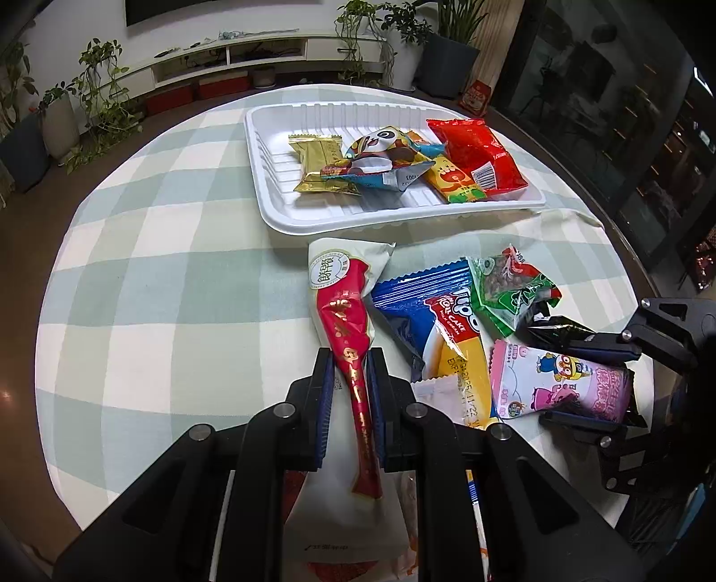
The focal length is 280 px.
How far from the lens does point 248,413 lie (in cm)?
12.5

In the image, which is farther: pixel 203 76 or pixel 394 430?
pixel 203 76

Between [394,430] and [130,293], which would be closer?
[394,430]

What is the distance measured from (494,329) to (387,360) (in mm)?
75

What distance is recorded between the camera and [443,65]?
1.435 metres

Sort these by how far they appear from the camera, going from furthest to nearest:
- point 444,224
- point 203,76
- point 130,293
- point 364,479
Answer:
point 203,76, point 444,224, point 130,293, point 364,479

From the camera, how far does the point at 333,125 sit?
27.3 cm

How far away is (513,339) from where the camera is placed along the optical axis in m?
0.163

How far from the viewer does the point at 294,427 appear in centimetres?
7.3

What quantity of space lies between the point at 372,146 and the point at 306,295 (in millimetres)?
114

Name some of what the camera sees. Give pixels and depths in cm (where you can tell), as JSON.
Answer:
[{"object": "red band", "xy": [342, 309]}, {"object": "pink packet", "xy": [536, 381], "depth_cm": 13.0}, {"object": "white tray", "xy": [286, 210]}]

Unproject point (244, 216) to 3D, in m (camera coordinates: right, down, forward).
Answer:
(-0.079, -0.053, 0.193)

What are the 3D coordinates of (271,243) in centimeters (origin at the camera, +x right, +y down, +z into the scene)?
(-5.4, -3.0, 18.3)

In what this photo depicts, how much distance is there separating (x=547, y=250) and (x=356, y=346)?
23.3 centimetres

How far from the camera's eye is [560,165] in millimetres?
1557

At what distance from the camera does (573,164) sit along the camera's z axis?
58.75 inches

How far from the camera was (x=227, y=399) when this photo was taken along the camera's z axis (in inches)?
4.98

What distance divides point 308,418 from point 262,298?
99 millimetres
